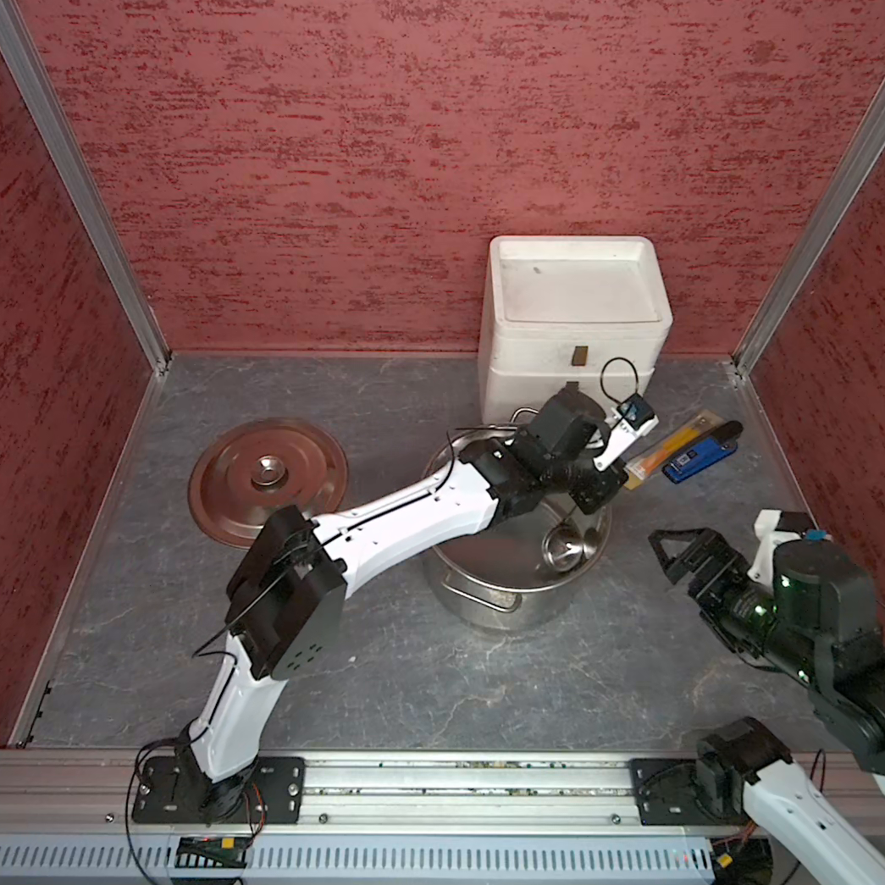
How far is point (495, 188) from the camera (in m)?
0.984
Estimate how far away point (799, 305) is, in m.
1.111
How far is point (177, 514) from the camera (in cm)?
100.8
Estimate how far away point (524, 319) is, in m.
0.950
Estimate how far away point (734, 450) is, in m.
1.091
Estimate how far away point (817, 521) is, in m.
1.054
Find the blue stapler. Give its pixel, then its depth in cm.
(722, 440), 106.2 cm
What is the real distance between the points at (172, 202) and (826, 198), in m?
1.059
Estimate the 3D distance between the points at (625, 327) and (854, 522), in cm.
48.2
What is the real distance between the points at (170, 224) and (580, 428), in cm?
79.8
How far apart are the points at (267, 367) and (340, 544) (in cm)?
76.9
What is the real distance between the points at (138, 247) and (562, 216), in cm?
73.8
